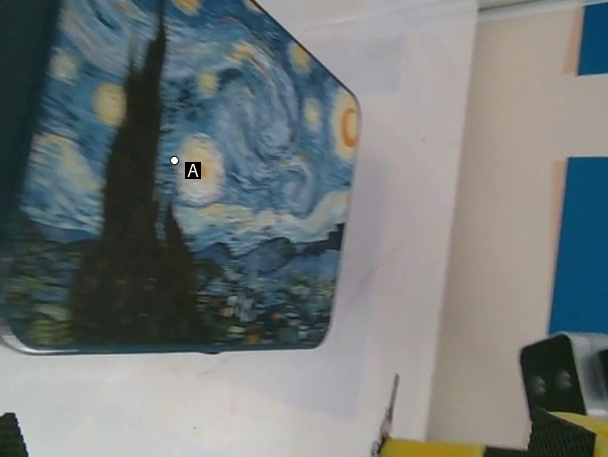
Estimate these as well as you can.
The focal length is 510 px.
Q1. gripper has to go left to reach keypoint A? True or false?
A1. true

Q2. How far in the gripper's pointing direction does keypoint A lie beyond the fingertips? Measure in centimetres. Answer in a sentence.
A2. I'd say 8.7 centimetres.

